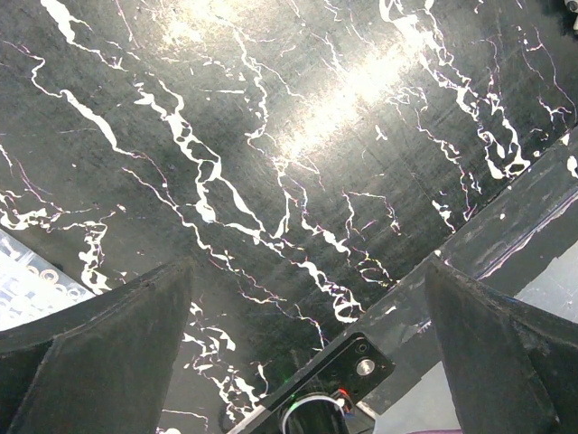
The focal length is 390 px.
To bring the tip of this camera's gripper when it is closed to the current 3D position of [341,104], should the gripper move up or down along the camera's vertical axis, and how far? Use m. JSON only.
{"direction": "up", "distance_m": 0.111}

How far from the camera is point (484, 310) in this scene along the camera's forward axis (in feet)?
0.31

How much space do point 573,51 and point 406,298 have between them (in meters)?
0.28

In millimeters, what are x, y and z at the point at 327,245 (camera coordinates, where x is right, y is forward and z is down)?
(36, 357, 26)

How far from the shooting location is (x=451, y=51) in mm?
320

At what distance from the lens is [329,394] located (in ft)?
1.35

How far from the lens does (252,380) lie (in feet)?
1.28

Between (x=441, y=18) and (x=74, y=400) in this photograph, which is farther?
(x=441, y=18)

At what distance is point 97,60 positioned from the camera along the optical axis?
27.6cm

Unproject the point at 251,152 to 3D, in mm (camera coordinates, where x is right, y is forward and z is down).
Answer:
(-29, 317, -52)

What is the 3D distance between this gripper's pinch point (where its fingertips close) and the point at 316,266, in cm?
21.6

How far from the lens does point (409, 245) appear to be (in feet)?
1.23

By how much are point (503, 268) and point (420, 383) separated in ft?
0.53

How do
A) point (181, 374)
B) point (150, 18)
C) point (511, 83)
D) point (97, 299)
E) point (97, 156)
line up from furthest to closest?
point (181, 374), point (511, 83), point (97, 156), point (150, 18), point (97, 299)

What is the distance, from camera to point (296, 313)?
0.38 meters

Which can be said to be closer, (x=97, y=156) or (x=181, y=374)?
(x=97, y=156)

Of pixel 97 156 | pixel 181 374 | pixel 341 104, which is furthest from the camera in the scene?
pixel 181 374

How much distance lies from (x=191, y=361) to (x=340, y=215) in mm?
194

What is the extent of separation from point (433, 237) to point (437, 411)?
0.24 metres

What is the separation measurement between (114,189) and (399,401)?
1.241ft

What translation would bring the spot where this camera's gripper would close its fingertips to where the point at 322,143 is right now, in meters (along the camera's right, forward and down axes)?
(0.022, 0.176, -0.080)

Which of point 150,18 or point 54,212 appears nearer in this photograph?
point 150,18

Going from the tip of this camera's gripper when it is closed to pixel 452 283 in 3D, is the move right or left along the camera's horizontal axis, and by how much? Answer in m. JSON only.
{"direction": "right", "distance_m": 0.044}

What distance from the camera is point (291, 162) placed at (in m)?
0.33

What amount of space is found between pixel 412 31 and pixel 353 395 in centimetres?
36.6

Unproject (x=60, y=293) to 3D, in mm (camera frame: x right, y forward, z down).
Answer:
(-177, 312, 59)

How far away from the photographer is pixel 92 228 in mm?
313
